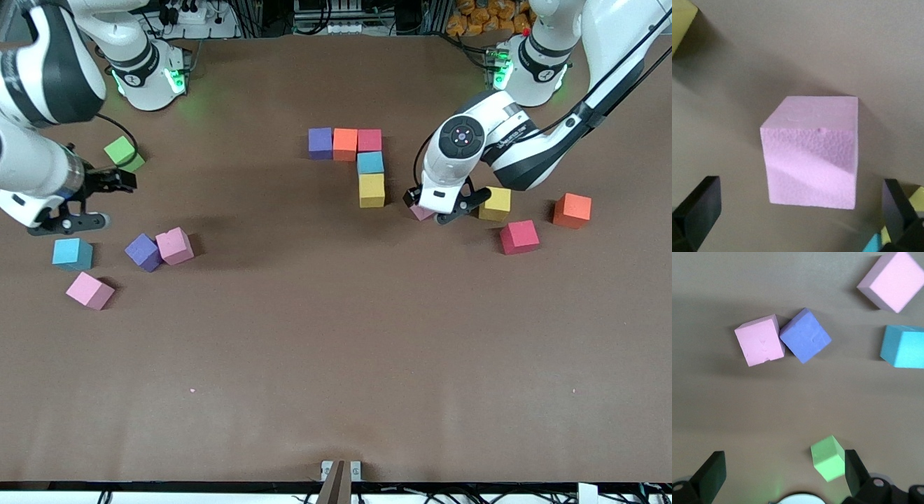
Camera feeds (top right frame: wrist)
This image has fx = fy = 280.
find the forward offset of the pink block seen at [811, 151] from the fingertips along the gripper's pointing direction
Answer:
0.011 metres
